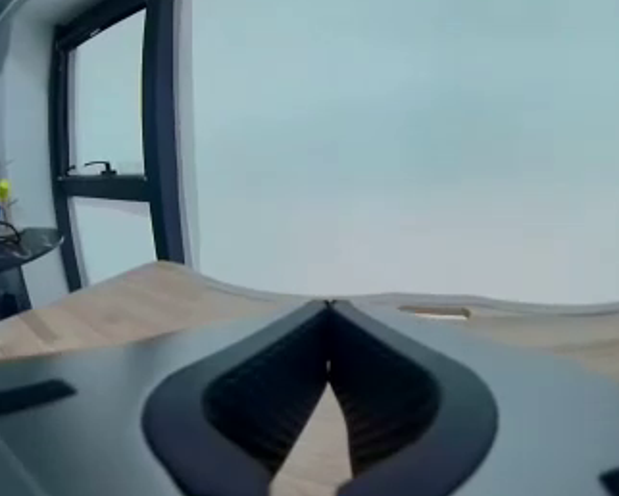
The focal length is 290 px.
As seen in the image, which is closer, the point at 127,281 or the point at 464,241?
the point at 127,281

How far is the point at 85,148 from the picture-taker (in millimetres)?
1294

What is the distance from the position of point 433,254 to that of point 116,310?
802mm

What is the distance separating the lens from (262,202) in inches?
38.89

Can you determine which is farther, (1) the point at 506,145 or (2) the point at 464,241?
(2) the point at 464,241

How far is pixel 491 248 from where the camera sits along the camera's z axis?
2.509ft

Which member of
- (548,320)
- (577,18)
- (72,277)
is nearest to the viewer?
(548,320)

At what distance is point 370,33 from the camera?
673mm

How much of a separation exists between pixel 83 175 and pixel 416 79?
161.7 centimetres

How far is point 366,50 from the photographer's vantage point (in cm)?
69.6

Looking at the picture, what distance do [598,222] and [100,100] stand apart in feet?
6.752

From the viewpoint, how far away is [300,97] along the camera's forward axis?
2.676 ft

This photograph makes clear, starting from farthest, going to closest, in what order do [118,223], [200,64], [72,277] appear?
[72,277], [118,223], [200,64]

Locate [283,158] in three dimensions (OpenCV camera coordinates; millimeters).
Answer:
(-88, -285, 905)

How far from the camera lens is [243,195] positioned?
1008 millimetres

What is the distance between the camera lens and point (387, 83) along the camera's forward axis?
0.710 metres

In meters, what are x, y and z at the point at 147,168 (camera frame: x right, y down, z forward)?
(-0.622, -0.272, 1.002)

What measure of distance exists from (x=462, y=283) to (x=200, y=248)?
0.959 metres

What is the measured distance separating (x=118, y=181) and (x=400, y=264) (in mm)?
1194

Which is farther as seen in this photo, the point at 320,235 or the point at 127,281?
the point at 320,235

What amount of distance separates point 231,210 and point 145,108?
1.686 feet

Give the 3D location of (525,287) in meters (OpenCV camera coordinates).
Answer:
(0.639, 0.154, 0.764)

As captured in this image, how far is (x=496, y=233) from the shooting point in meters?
0.744
